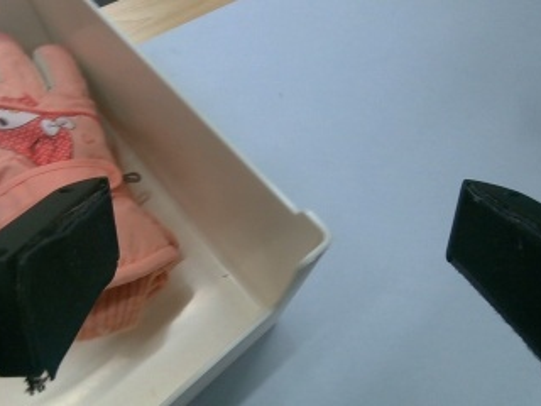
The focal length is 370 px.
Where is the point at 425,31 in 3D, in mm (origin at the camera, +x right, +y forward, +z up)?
(168, 402, 187)

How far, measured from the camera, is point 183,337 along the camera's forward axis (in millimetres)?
233

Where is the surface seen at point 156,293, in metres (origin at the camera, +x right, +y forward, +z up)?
(-0.077, 0.244, -0.061)

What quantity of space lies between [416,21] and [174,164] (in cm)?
33.6

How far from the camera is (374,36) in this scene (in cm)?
39.0

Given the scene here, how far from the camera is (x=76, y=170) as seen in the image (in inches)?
7.44

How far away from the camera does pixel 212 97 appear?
327 millimetres

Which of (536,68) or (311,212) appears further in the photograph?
(536,68)

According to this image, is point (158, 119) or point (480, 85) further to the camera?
point (480, 85)

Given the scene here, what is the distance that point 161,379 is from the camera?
221mm

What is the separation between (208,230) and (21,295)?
0.189m

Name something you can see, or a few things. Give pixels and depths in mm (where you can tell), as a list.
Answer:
- white open box (239, 210)
- pink winter glove (27, 153): 186 mm

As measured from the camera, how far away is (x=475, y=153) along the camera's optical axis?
1.084 feet

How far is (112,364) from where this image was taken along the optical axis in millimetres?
221

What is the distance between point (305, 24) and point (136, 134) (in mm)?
234

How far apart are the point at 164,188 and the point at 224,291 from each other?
88 millimetres

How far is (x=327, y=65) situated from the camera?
1.187 feet

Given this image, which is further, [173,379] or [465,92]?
[465,92]
